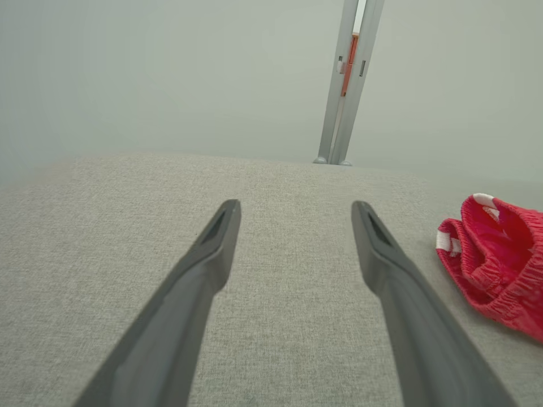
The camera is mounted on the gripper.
the point at (445, 94) depth (from camera) = 67.9 cm.
camera depth of the point at (511, 276) = 19.7 cm.
depth at the point at (502, 51) = 61.8 cm.
farther target (the point at (156, 269), the point at (526, 92)) = The point at (526, 92).
estimated 3D distance, the point at (511, 276) to the point at (370, 319) = 11.2 cm.
